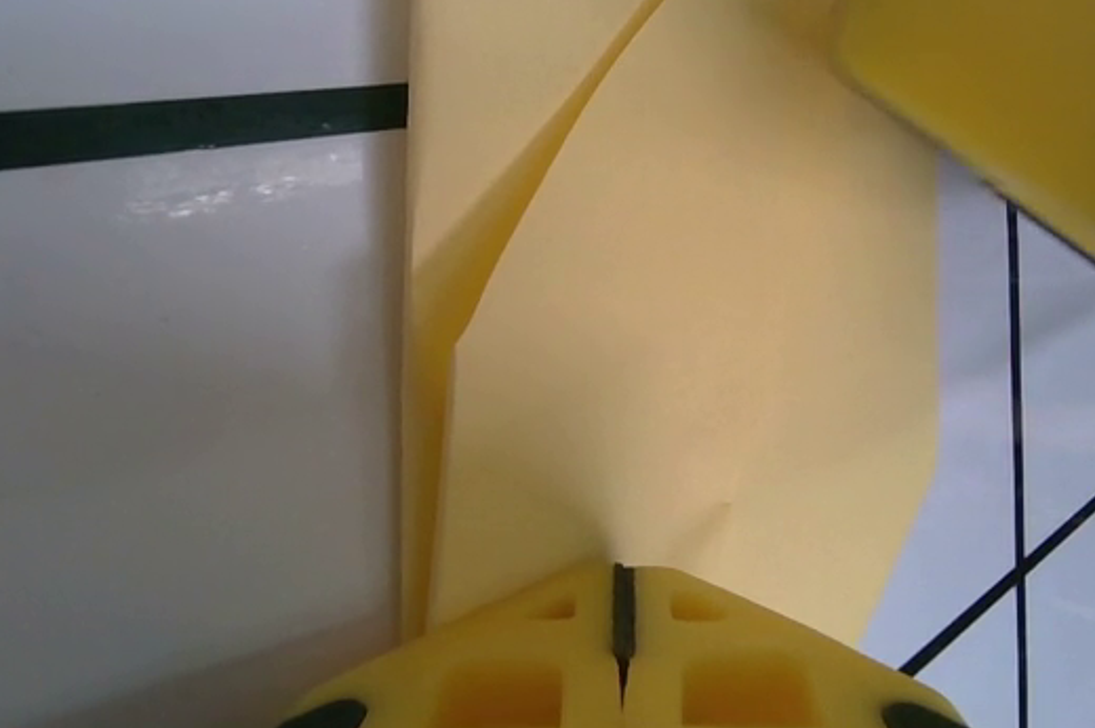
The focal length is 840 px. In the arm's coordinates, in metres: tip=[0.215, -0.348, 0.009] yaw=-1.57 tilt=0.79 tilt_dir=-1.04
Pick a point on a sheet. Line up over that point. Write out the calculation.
Sheet: at (679, 322)
Spot straight below the gripper: (601, 597)
Error right in the image ~ 0.010 m
Error up in the image ~ 0.031 m
Image right, in the arm's axes = (cos(yaw), sin(yaw)) = (cos(-1.57), sin(-1.57)) = (0.001, -1.000)
Image up, in the arm's axes = (-sin(yaw), cos(yaw)) = (1.000, 0.001)
Move = error right * image right + error up * image up = 0.010 * (0.001, -1.000) + 0.031 * (1.000, 0.001) = (0.031, -0.010) m
Goal = tip + move = (0.215, -0.348) + (0.031, -0.010) = (0.246, -0.358) m
Distance to move = sqrt(0.031**2 + (-0.010)**2) = 0.033 m
Lined up to begin with (within 0.02 m)? 0.033 >= 0.02, so no
